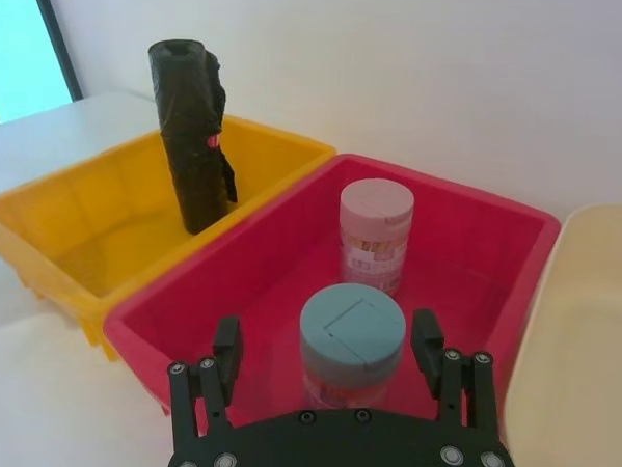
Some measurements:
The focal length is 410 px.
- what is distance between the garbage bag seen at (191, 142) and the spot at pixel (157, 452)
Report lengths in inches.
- about 8.5 inches
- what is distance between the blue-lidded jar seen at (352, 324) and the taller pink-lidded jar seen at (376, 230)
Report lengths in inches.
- about 3.5 inches
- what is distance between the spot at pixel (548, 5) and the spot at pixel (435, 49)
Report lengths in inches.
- about 3.5 inches
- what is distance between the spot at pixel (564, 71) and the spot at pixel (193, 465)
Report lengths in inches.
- about 13.3 inches
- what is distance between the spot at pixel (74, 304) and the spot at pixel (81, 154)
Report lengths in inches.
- about 13.9 inches
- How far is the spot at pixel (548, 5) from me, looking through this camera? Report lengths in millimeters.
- about 280 millimeters
